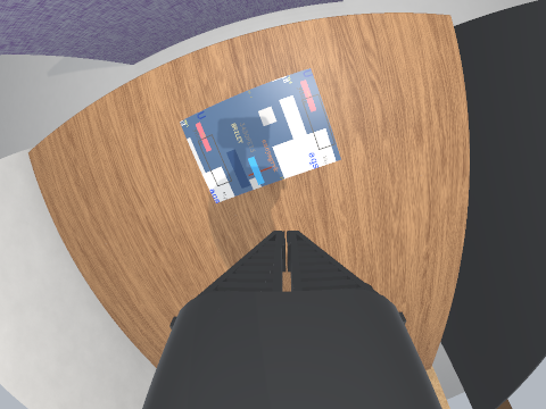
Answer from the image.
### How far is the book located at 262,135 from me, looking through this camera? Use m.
The camera is 0.382 metres from the book located at 262,135.

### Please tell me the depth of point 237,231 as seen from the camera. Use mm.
Maybe 487 millimetres.

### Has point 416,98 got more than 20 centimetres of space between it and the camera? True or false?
true

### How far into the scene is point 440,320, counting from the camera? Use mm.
It's about 576 millimetres away.

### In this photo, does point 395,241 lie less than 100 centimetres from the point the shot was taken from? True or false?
true

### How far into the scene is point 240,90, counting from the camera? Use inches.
15.1 inches or so.

